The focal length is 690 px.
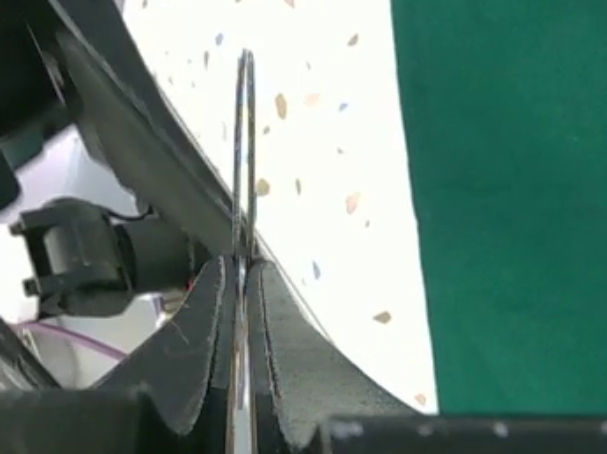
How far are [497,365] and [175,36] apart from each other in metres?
0.392

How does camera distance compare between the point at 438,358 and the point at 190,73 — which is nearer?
the point at 438,358

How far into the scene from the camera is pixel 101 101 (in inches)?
6.82

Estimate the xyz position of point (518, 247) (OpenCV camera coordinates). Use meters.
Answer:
(0.102, 0.009, 0.339)

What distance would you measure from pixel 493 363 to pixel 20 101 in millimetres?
264

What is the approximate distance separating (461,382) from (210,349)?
310 millimetres

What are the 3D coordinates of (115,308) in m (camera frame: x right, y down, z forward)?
(-0.148, 0.064, 0.538)

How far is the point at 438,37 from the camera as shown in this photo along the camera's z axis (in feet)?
1.180

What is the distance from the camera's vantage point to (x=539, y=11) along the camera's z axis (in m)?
0.313

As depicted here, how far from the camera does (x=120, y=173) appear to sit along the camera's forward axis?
0.195 meters

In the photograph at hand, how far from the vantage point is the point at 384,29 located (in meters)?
0.392

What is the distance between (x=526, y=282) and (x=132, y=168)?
219 millimetres

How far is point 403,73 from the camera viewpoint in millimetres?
382

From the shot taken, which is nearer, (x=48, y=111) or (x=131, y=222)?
(x=48, y=111)

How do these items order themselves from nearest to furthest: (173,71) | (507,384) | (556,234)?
(556,234) → (507,384) → (173,71)

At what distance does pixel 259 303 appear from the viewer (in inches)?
4.49

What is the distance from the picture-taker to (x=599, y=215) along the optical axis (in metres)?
0.305

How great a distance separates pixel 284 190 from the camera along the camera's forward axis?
0.491 meters

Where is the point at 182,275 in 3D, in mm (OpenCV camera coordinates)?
(-102, 40, 573)

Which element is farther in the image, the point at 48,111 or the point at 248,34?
the point at 248,34

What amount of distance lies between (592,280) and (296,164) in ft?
0.720

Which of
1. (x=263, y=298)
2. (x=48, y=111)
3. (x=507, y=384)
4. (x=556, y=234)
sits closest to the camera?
(x=263, y=298)

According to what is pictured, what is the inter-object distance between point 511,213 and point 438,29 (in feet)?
0.334
